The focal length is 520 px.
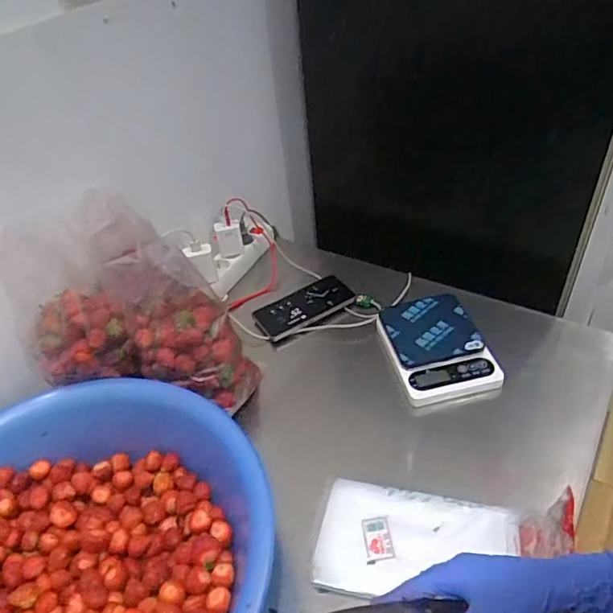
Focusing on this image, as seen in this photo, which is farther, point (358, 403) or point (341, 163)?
point (341, 163)

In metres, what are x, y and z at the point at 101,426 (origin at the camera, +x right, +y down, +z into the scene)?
(-0.256, 0.150, 0.655)

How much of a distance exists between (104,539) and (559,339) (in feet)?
2.160

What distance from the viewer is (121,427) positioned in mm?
655

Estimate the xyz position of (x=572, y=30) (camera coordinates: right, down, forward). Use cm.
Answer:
(29.0, -30.1, 57.1)

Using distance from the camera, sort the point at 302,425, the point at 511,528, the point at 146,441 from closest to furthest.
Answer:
the point at 511,528 < the point at 146,441 < the point at 302,425

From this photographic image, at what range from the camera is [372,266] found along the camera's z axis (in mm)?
996

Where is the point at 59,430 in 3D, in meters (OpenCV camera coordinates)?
(-0.307, 0.155, 0.652)

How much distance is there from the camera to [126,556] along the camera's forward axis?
56.1cm

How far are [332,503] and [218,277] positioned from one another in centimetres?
47.4

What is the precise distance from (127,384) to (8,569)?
22.7 centimetres

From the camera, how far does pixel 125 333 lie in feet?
2.093

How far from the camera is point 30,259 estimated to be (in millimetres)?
654

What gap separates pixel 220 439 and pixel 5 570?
10.34 inches

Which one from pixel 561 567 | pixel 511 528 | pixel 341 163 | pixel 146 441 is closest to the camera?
pixel 561 567

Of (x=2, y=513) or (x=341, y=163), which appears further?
(x=341, y=163)

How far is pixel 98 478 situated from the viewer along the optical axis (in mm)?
642

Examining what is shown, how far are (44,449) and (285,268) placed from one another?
0.475 meters

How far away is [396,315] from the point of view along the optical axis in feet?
2.720

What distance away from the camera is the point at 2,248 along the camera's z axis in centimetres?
64.2

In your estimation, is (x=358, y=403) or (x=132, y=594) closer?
(x=132, y=594)

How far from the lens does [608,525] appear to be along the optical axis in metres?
1.402

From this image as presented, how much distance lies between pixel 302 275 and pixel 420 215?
0.295 meters
